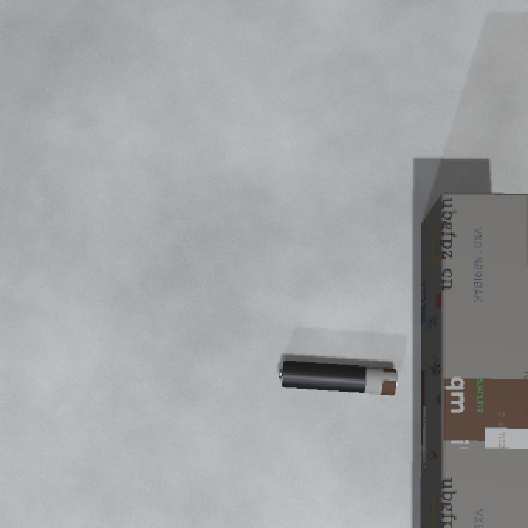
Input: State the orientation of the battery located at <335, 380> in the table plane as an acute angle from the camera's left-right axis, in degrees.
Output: 5 degrees
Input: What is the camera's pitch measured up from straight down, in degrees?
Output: 10 degrees
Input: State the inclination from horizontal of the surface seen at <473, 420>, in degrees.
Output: 0 degrees
